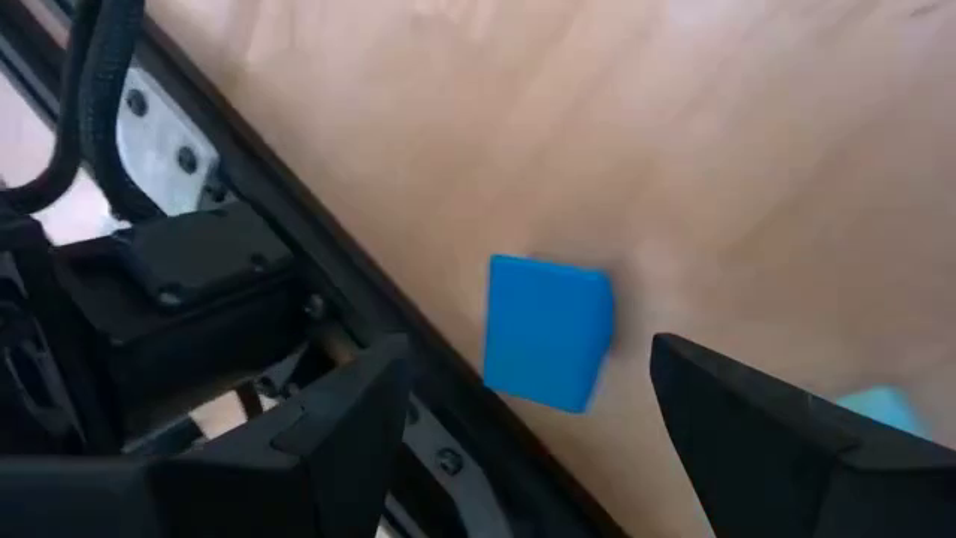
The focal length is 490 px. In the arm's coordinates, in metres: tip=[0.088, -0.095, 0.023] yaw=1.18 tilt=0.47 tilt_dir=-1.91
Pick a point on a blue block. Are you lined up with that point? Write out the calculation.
Blue block: pixel (548, 329)
Going straight down, the gripper lands at: (555, 322)
Offset right in the picture ~ -0.001 m
Offset up in the picture ~ -0.003 m
Picture right, in the arm's axes = (cos(yaw), sin(yaw)) = (cos(1.18), sin(1.18)) = (0.381, 0.925)
Picture up, in the arm's axes = (-sin(yaw), cos(yaw)) = (-0.925, 0.381)
Move = offset right * picture right + offset up * picture up = -0.001 * (0.381, 0.925) + (-0.003) * (-0.925, 0.381) = (0.002, -0.002) m
Target = tip + move = (0.088, -0.095) + (0.002, -0.002) = (0.090, -0.097) m
Distance to move = sqrt(0.002**2 + (-0.002)**2) = 0.003 m
Lined up (within 0.02 m)? 0.003 < 0.02, so yes
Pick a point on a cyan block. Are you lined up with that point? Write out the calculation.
Cyan block: pixel (882, 407)
Going straight down, the gripper lands at: (555, 322)
Offset right in the picture ~ 0.074 m
Offset up in the picture ~ -0.009 m
Picture right, in the arm's axes = (cos(yaw), sin(yaw)) = (cos(1.18), sin(1.18)) = (0.381, 0.925)
Picture up, in the arm's axes = (-sin(yaw), cos(yaw)) = (-0.925, 0.381)
Move = offset right * picture right + offset up * picture up = 0.074 * (0.381, 0.925) + (-0.009) * (-0.925, 0.381) = (0.037, 0.065) m
Target = tip + move = (0.088, -0.095) + (0.037, 0.065) = (0.125, -0.030) m
Distance to move = sqrt(0.037**2 + 0.065**2) = 0.075 m
Lined up (within 0.02 m)? 0.075 >= 0.02, so no
